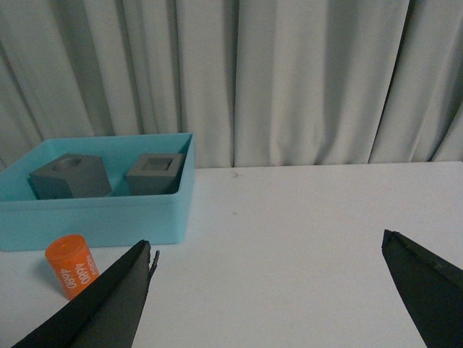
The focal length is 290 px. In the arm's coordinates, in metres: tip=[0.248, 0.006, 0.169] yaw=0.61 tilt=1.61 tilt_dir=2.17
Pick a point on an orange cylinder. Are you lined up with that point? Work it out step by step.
Orange cylinder: pixel (69, 257)
Spot straight below the gripper: below the picture
Error right in the picture ≈ -0.211 m
Error up in the picture ≈ 0.185 m
Picture right, in the arm's axes = (cos(yaw), sin(yaw)) = (cos(0.61), sin(0.61)) = (0.820, 0.573)
Picture up, in the arm's axes = (-sin(yaw), cos(yaw)) = (-0.573, 0.820)
Move = error right · picture right + error up · picture up = -0.211 · (0.820, 0.573) + 0.185 · (-0.573, 0.820) = (-0.279, 0.031) m
New position = tip + move = (0.248, 0.006) + (-0.279, 0.031) = (-0.031, 0.037) m
Distance to move = √((-0.279)² + 0.031²) = 0.281 m
Lined up (within 0.02 m)? 0.281 ≥ 0.02, so no
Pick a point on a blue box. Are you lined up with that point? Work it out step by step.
Blue box: pixel (160, 222)
Spot straight below the gripper: below the picture
Error right in the picture ≈ -0.124 m
Error up in the picture ≈ 0.282 m
Picture right, in the arm's axes = (cos(yaw), sin(yaw)) = (cos(0.61), sin(0.61)) = (0.820, 0.573)
Picture up, in the arm's axes = (-sin(yaw), cos(yaw)) = (-0.573, 0.820)
Move = error right · picture right + error up · picture up = -0.124 · (0.820, 0.573) + 0.282 · (-0.573, 0.820) = (-0.263, 0.160) m
New position = tip + move = (0.248, 0.006) + (-0.263, 0.160) = (-0.015, 0.166) m
Distance to move = √((-0.263)² + 0.160²) = 0.308 m
Lined up (within 0.02 m)? 0.308 ≥ 0.02, so no
